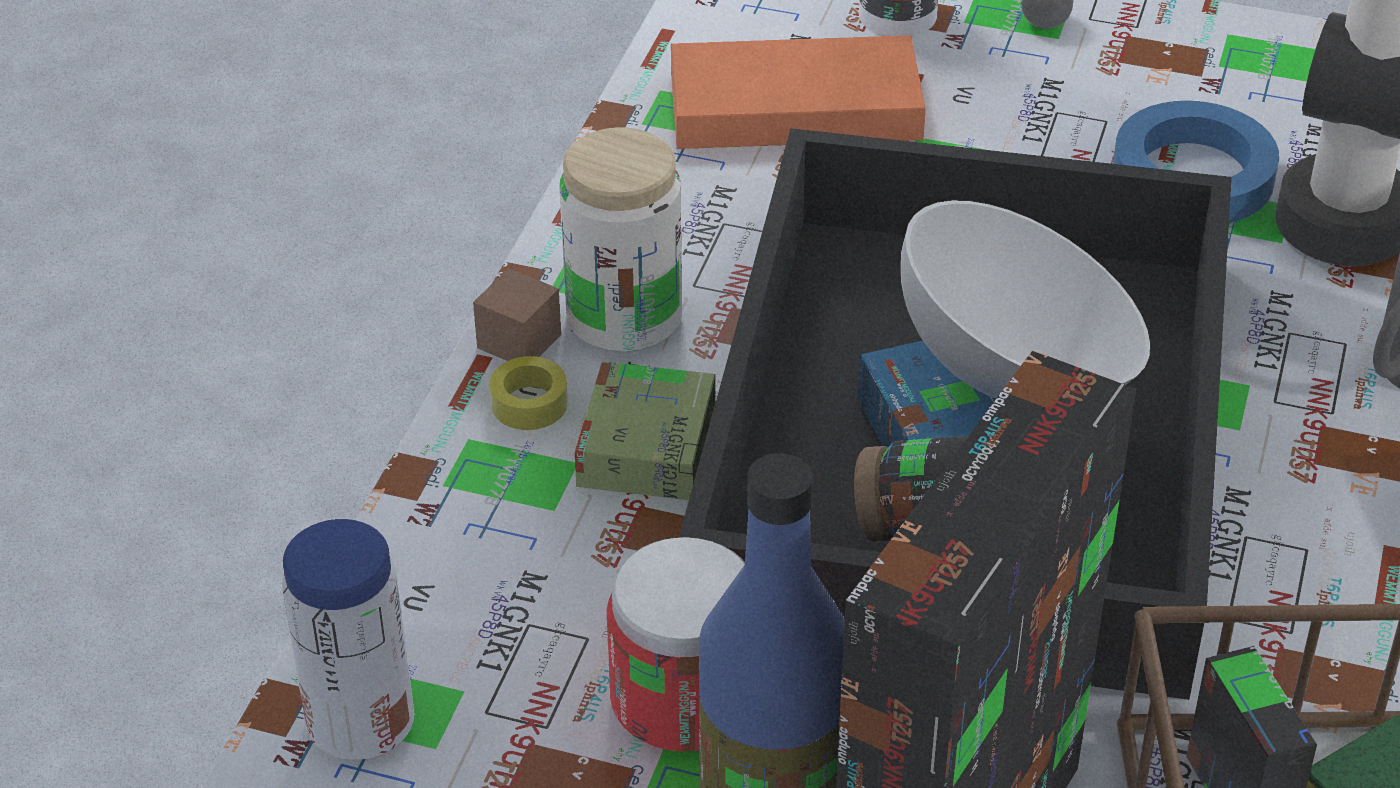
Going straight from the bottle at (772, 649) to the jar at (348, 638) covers 0.27 metres.
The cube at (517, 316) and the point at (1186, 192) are 0.46 metres apart.
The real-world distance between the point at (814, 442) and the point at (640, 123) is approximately 0.36 metres.
